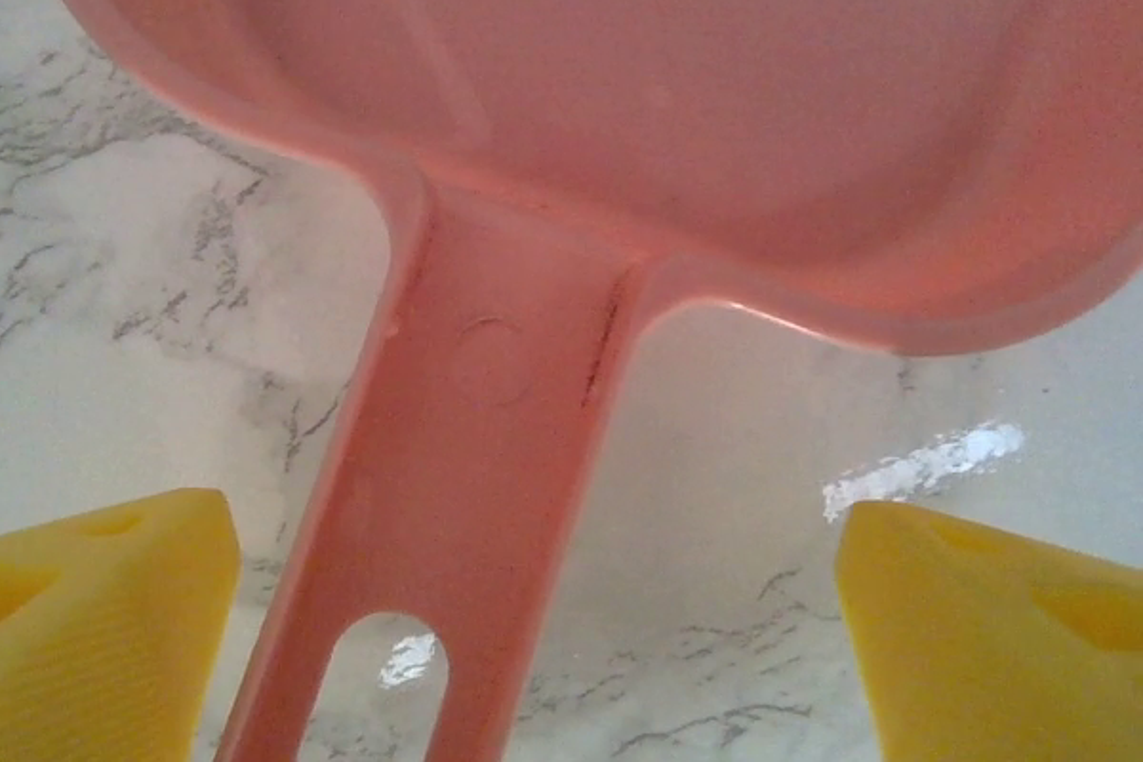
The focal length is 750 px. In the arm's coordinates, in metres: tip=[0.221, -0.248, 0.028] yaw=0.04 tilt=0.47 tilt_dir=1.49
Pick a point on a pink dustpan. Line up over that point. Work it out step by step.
Pink dustpan: pixel (823, 90)
Where the gripper would land: (538, 534)
Gap right in the image ≈ 0.043 m
Gap up in the image ≈ 0.060 m
Image right, in the arm's axes = (cos(yaw), sin(yaw)) = (cos(0.04), sin(0.04)) = (0.999, 0.040)
Image up, in the arm's axes = (-sin(yaw), cos(yaw)) = (-0.040, 0.999)
Move = gap right × image right + gap up × image up = 0.043 × (0.999, 0.040) + 0.060 × (-0.040, 0.999) = (0.041, 0.062) m
Goal = tip + move = (0.221, -0.248) + (0.041, 0.062) = (0.262, -0.186) m
Length of the move = √(0.041² + 0.062²) = 0.074 m
Lined up before moving (within 0.02 m)? 0.074 ≥ 0.02, so no
